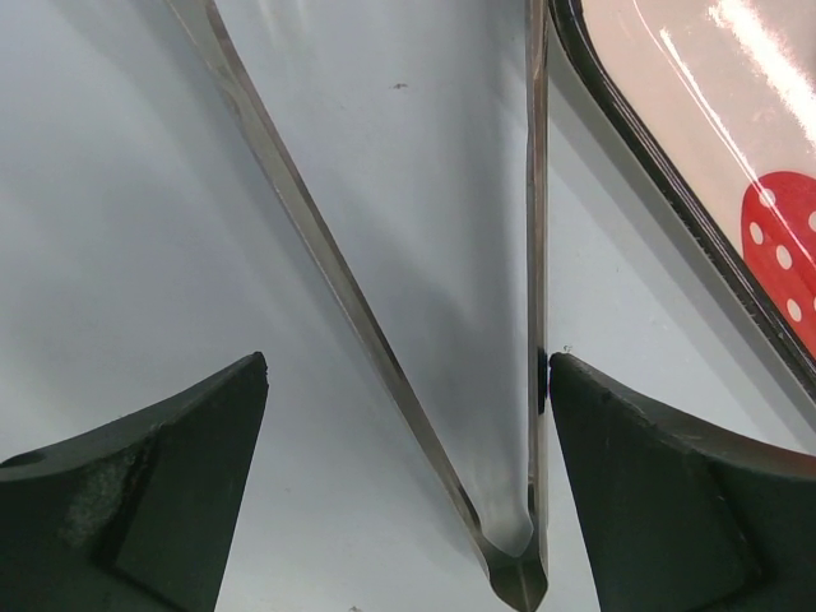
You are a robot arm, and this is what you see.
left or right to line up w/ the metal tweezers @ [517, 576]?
Right

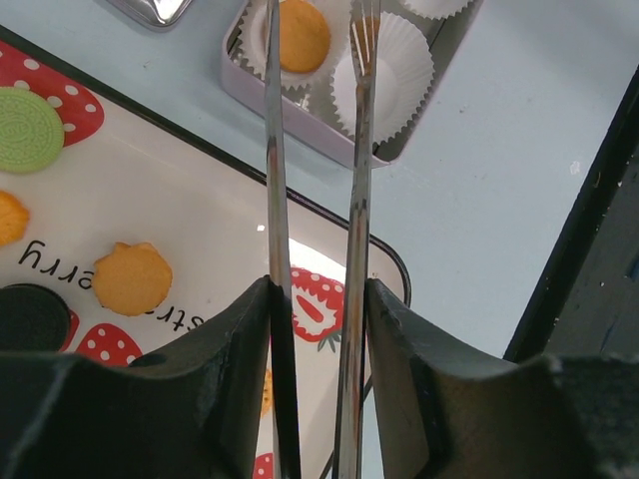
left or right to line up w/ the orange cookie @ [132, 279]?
Left

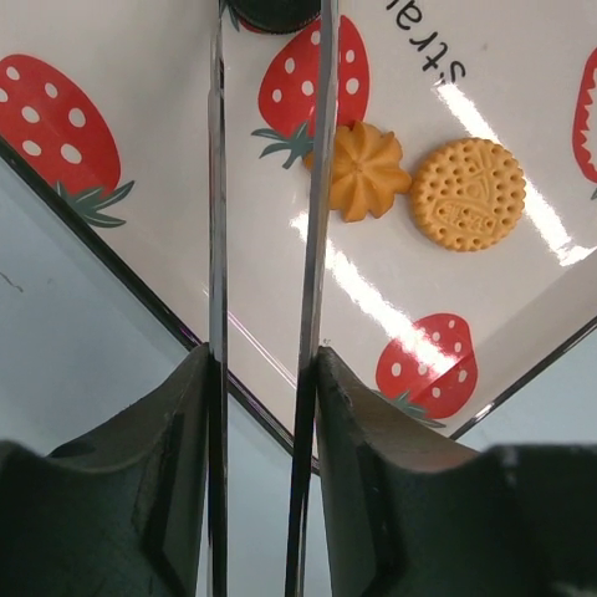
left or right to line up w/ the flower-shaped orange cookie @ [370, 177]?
Right

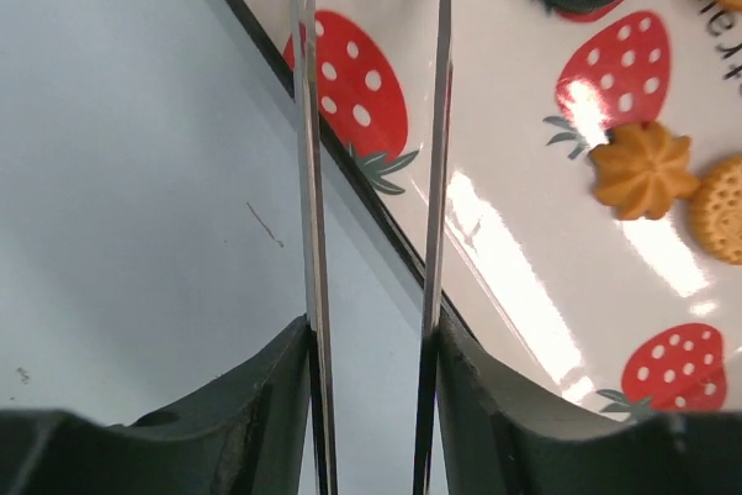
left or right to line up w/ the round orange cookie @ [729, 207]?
Right

